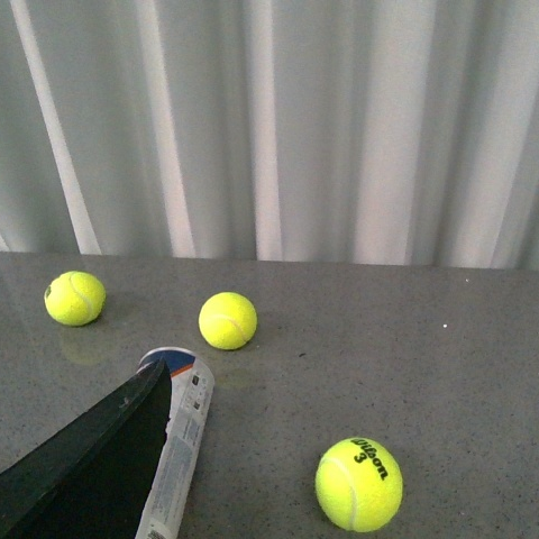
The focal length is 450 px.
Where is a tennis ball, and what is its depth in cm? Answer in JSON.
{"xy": [358, 484], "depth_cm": 32.0}
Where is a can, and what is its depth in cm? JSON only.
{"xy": [176, 431], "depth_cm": 35.1}
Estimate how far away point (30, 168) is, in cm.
67.4
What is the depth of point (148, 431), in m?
0.09
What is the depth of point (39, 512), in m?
0.06
